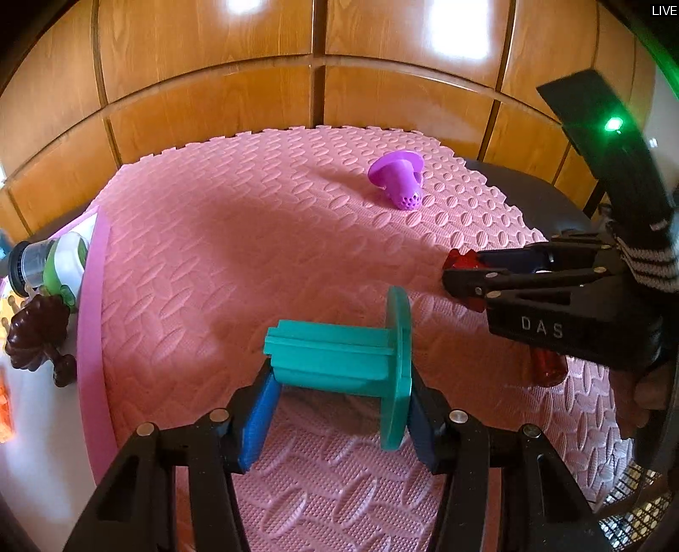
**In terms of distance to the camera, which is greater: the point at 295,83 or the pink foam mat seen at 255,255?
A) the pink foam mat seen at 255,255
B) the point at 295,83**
B

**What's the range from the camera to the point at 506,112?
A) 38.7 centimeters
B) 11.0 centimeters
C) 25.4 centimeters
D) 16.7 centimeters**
A

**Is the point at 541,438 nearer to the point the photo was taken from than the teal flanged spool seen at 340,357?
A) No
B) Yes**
B

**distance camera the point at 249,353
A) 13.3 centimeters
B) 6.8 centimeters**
A

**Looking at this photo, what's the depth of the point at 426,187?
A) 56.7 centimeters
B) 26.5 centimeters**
B

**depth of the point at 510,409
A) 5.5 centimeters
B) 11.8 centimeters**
B

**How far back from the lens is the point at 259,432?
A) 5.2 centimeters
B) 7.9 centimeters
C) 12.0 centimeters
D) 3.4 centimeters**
B

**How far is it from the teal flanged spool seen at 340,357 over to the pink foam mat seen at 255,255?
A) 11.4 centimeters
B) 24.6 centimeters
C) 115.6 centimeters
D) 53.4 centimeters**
A

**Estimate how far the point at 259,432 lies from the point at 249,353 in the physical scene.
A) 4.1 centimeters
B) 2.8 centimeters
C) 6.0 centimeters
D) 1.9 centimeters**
C

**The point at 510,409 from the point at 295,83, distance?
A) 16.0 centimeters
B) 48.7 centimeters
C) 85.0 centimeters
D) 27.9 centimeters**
B

